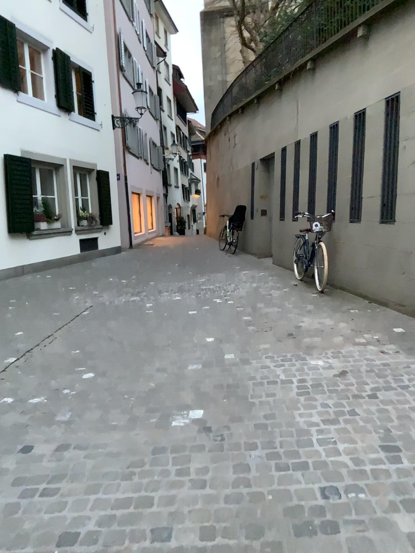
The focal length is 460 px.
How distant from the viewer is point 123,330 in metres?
4.92

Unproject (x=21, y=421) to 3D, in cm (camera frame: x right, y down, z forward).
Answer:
(-117, 96, 292)

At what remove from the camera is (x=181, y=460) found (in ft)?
7.71

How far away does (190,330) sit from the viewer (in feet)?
15.6

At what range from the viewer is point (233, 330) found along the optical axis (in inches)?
183

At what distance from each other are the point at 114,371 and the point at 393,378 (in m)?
2.10

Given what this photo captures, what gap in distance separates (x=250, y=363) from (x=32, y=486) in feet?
6.34

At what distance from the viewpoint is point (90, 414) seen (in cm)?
294

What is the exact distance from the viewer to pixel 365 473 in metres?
2.13

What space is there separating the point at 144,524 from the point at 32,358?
2.62 m

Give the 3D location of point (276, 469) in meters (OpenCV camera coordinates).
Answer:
(0.34, 0.96, 2.21)

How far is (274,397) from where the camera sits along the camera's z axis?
302 centimetres

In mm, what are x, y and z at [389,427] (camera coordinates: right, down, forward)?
(998, 860, 2512)

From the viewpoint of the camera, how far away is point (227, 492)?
206cm

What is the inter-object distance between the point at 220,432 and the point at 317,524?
865 millimetres

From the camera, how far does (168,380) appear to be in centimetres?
345

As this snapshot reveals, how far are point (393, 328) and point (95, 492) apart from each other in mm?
3086
